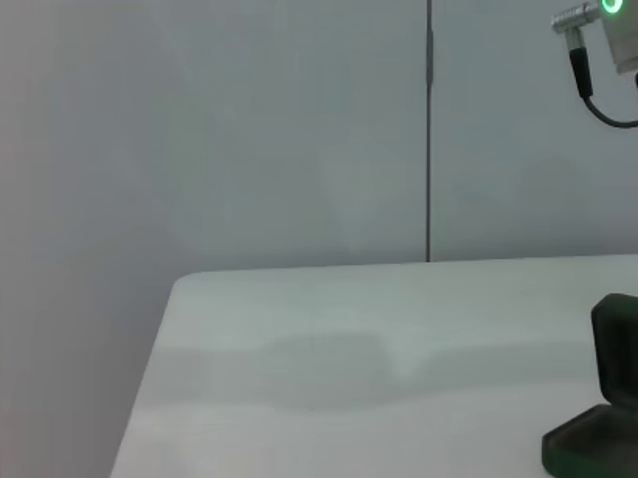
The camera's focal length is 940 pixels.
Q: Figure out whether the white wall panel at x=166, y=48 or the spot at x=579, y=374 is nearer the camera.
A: spot at x=579, y=374
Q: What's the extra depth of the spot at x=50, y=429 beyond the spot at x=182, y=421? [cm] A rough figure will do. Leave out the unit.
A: 31
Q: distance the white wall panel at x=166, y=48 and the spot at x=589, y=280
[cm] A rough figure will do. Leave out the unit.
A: 39
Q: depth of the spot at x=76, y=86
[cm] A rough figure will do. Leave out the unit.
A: 76
